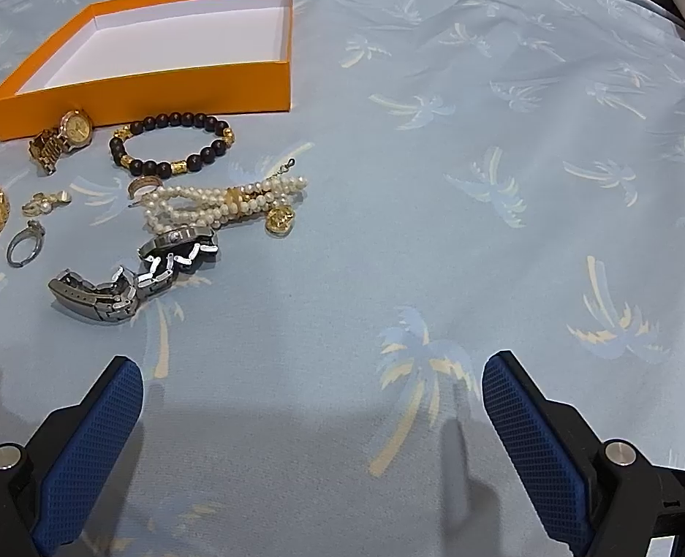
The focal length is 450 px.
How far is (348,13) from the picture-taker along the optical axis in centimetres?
35.8

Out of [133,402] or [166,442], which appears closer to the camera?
[133,402]

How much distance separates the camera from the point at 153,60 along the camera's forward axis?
0.30 metres

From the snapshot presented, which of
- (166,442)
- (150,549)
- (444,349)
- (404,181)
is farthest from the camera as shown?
(404,181)

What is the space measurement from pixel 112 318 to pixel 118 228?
50 mm

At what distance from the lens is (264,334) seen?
15.5 cm

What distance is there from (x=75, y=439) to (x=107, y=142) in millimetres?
209

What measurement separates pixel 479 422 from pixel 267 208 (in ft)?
0.40

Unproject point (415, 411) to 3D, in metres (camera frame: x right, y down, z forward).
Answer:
(0.023, 0.042, 0.138)

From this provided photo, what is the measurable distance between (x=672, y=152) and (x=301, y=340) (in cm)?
26.7

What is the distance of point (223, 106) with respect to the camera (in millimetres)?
240

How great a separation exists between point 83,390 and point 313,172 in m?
0.14

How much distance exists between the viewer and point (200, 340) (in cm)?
15.2

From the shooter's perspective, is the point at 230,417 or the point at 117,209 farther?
the point at 117,209

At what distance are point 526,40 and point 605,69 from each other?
7.9 cm

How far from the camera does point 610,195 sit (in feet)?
0.68

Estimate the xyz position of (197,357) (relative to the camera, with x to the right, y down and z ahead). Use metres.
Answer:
(-0.049, 0.028, 0.148)

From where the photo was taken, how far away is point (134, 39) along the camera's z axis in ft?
1.08

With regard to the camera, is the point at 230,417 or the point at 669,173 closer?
the point at 230,417

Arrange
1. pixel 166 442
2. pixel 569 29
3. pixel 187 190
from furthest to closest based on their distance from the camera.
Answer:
pixel 569 29
pixel 187 190
pixel 166 442

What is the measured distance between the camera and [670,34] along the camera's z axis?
0.42 m

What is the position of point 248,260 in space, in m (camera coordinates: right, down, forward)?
(-0.037, -0.007, 0.177)

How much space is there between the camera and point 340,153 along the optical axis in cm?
22.1
